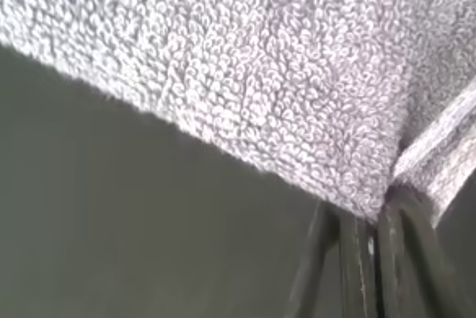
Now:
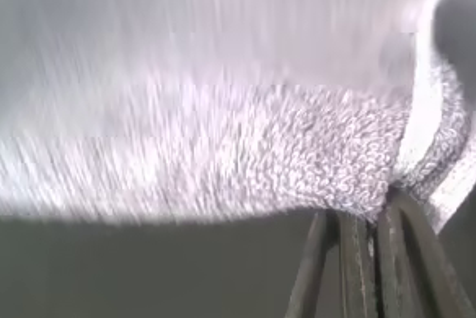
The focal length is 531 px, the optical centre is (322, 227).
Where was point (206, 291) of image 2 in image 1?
[59, 194]
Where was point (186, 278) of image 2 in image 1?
[25, 173]
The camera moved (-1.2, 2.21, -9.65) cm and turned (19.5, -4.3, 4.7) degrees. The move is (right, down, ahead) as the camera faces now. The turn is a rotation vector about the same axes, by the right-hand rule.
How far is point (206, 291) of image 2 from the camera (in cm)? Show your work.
Match in image 1: (59, 194)
Lens distortion: small
Corrected for the turn = (59, 194) rotated by (-19.5, 4.3, -4.7) degrees = (103, 397)
Disparity in y = 397 − 291 = 106 px
Pixels from centre = 397 − 227 = 170 px
Depth = (focal length × move down − pixels from centre × move ahead) ÷ disparity = (531 × 2.21 − 170 × (-9.65)) ÷ 106 = (1173.51 − (-1640.5)) ÷ 106 = 2814.01 ÷ 106 = 26.5 cm
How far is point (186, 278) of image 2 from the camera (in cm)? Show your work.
Match in image 1: (25, 173)
Lens distortion: small
Corrected for the turn = (25, 173) rotated by (-19.5, 4.3, -4.7) degrees = (71, 378)
Disparity in x = 71 − 186 = -115 px
Pixels from centre = 71 − 322 = -251 px
Depth = (focal length × move right − pixels from centre × move ahead) ÷ disparity = (531 × (-1.2) − (-251) × (-9.65)) ÷ (-115) = (-637.2 − 2422.15) ÷ (-115) = -3059.35 ÷ (-115) = 26.6 cm
